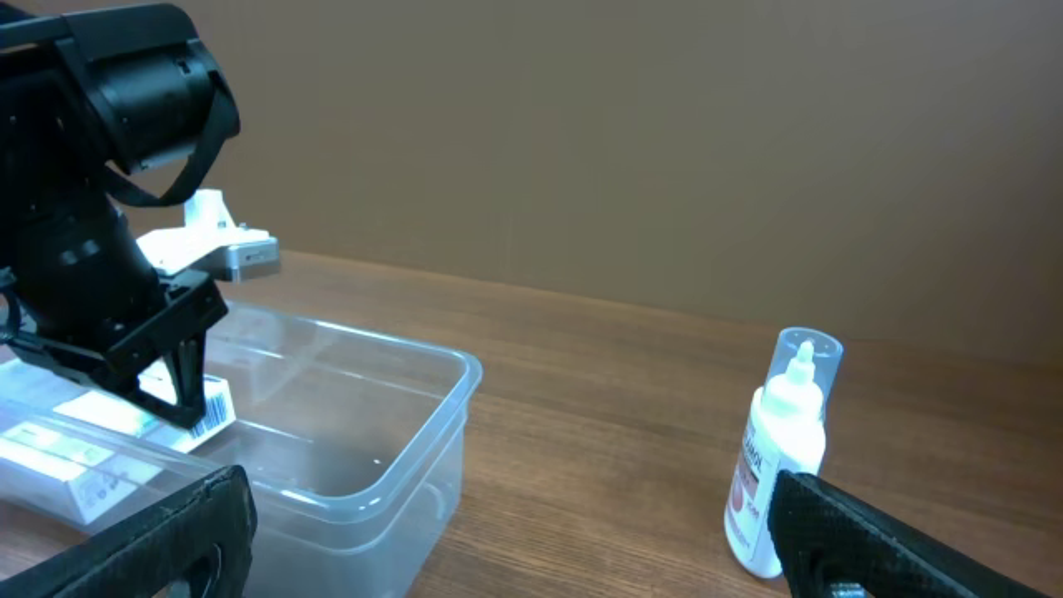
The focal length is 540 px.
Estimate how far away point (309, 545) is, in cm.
21.3
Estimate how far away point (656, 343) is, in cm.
55.1
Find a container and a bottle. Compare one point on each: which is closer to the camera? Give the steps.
Container: pixel (344, 434), depth: about 37.2 cm
Bottle: pixel (784, 441), depth: about 26.6 cm
Comparison: 26.6 < 37.2
Closer: bottle
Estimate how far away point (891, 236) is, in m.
0.529
